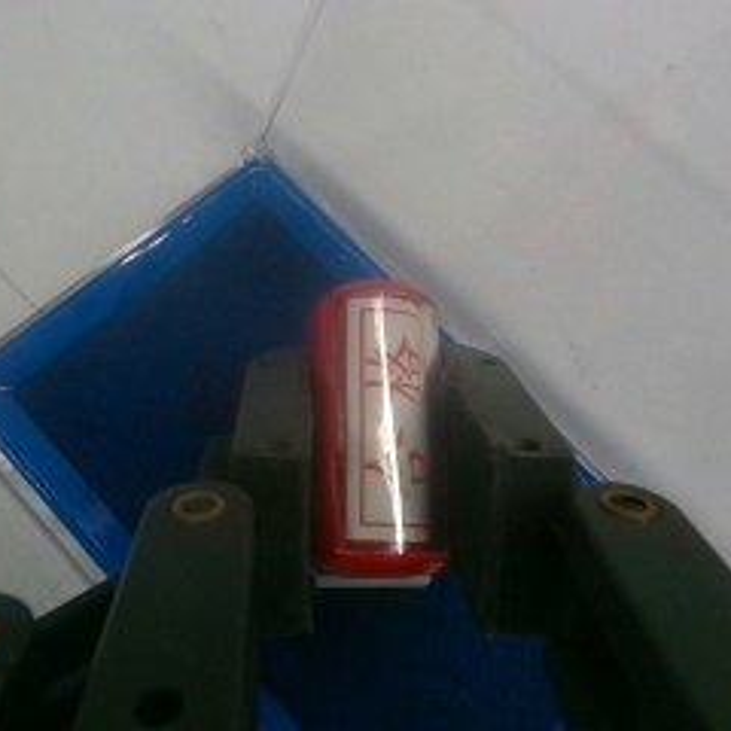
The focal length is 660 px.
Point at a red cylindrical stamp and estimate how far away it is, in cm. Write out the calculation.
Location: (373, 327)
Opposite edges: (372, 281), (381, 576)
Span in the image = √((381 − 372)² + (576 − 281)²) = 295 px
Physical span ≈ 4.1 cm
Distance from the camera = focal length × physical span ÷ span in the image = 660 × 4.1 ÷ 295 = 9.2 cm
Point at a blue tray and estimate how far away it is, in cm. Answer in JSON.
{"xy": [102, 394], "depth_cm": 13.1}
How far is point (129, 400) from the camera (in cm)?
13.1
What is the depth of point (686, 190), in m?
0.181
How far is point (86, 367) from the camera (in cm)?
13.2
